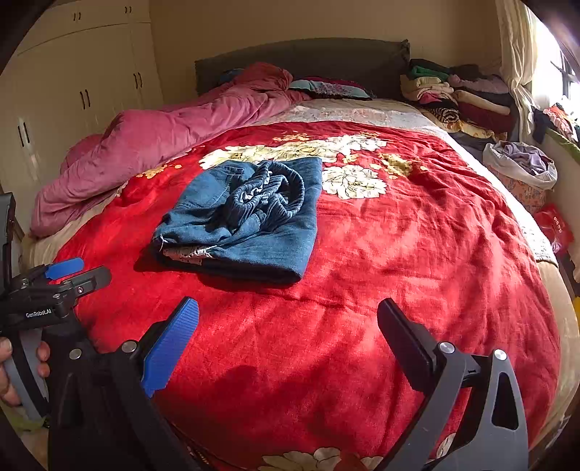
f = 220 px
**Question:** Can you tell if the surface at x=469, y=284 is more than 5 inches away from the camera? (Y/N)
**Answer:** Y

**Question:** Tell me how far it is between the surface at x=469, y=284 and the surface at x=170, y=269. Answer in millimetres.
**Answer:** Approx. 333 millimetres

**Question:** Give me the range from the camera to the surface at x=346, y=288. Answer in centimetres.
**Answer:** Approx. 19.6 centimetres

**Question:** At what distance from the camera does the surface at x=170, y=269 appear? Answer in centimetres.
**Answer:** Approx. 23.6 centimetres

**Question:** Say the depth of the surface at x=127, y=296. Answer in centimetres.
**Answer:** Approx. 21.4 centimetres

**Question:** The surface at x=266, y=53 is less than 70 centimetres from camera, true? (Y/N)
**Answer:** N

